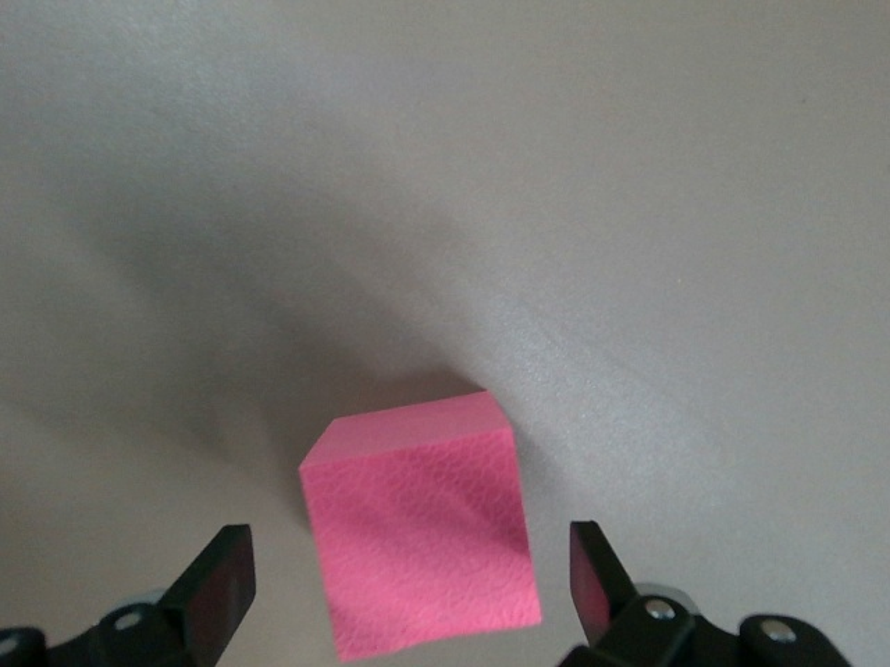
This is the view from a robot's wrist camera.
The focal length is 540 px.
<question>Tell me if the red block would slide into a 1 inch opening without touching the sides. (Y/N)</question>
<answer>N</answer>
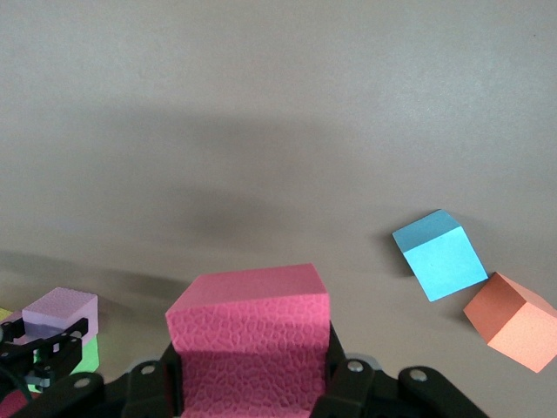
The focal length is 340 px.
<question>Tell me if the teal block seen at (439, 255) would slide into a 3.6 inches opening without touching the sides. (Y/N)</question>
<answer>Y</answer>
